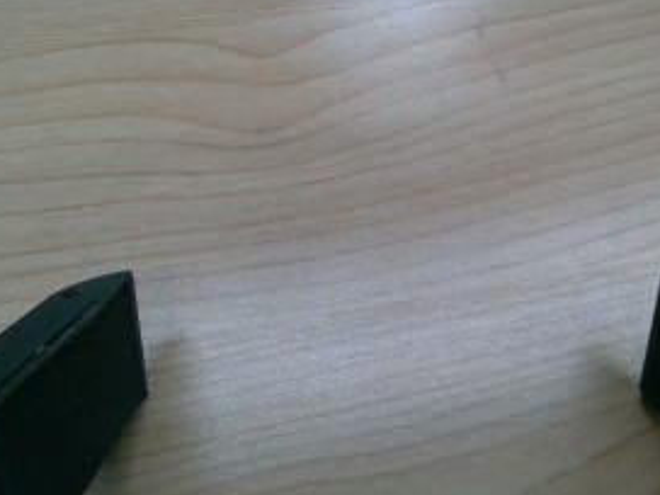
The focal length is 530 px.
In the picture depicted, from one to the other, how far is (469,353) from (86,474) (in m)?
0.067

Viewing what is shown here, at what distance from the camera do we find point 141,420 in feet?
0.313

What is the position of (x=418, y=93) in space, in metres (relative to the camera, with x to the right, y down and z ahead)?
(0.022, -0.038, 0.130)

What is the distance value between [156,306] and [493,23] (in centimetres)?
11.2

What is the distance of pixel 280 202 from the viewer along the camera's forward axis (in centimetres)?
11.6

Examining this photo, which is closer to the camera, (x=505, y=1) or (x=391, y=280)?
(x=391, y=280)

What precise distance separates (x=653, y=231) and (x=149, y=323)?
0.107 meters

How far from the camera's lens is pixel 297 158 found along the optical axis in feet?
0.399

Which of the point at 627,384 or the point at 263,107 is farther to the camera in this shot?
the point at 263,107

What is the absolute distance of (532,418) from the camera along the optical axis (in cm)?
9.4

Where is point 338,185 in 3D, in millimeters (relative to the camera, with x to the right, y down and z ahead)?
(2, -14, 118)

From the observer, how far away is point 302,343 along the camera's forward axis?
101mm

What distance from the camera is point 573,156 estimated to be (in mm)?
120

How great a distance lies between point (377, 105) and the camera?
0.129m

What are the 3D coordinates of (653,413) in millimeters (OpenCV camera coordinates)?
(59, 30, 93)

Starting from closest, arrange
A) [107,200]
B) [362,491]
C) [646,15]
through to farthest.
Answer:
[362,491] → [107,200] → [646,15]

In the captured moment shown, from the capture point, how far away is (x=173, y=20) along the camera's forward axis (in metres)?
0.144

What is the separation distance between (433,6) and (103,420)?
0.425ft

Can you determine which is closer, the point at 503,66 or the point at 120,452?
the point at 120,452

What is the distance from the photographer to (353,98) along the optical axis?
0.130m

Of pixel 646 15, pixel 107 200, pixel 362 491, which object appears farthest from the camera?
pixel 646 15
